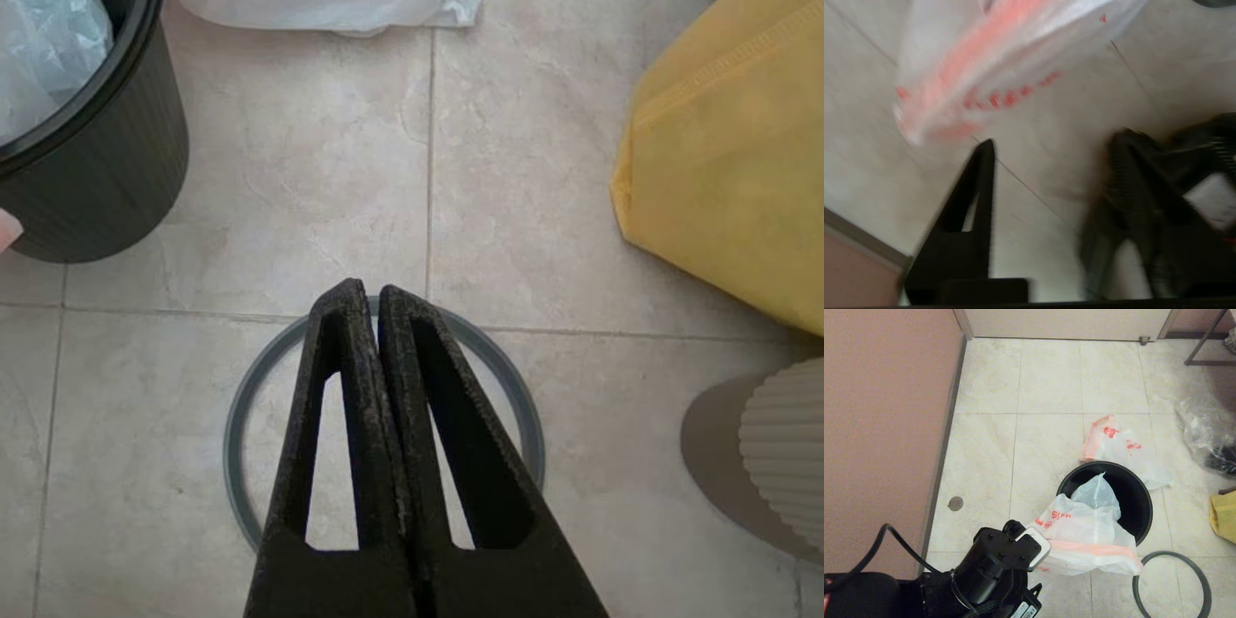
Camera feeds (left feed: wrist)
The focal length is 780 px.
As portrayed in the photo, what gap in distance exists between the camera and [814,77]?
19.14 inches

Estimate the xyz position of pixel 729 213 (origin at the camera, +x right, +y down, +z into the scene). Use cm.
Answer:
(21.3, -6.5, 55.7)

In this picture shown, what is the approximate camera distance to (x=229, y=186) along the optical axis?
623 mm

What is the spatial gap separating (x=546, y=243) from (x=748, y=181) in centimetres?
16.0

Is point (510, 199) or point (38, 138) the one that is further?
point (510, 199)

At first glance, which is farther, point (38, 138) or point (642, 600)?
point (642, 600)

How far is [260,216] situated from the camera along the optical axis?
623 mm

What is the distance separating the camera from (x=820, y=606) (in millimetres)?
653

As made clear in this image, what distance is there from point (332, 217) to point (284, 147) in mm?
71

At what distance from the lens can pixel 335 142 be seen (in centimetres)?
63.9

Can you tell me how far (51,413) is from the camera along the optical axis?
1.895ft

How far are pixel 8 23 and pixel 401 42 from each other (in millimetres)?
337

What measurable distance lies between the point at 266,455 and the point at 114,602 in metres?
0.17

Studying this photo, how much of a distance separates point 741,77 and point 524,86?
0.606 feet

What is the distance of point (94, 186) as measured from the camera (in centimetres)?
44.7

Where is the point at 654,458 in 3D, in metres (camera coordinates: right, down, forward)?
(0.193, 0.122, 0.646)

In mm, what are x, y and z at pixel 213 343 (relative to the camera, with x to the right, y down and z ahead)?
(-162, 27, 605)

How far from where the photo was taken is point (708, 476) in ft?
2.05

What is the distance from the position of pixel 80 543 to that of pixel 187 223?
270 millimetres

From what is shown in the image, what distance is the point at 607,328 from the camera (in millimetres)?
649
